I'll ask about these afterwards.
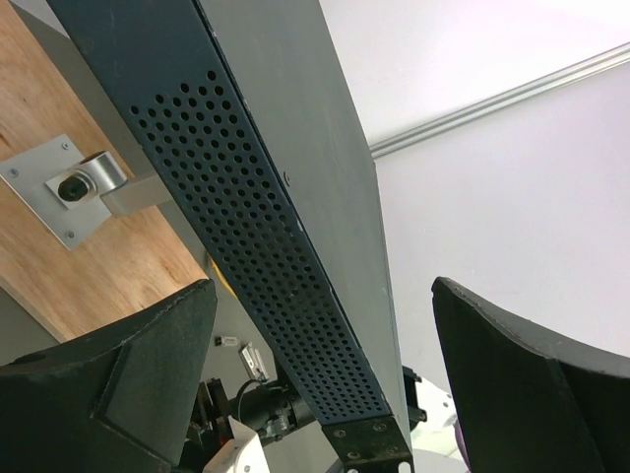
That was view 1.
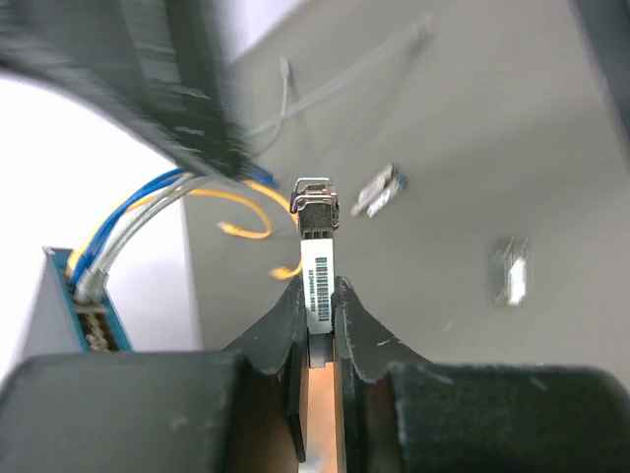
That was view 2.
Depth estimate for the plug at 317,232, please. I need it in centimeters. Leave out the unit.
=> 9.6
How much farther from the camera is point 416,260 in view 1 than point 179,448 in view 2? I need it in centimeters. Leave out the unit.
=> 92.0
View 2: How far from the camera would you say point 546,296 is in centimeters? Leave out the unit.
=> 35.6
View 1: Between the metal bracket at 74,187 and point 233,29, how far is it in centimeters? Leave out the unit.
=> 31.9
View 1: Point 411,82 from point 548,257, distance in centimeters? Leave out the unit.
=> 51.3
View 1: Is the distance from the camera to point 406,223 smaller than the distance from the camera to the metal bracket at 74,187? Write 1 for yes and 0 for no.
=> 0
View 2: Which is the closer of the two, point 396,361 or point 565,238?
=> point 396,361
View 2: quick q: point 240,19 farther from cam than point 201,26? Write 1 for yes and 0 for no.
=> 1
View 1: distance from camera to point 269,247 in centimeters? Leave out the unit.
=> 15.6
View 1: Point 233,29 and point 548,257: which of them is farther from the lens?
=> point 548,257
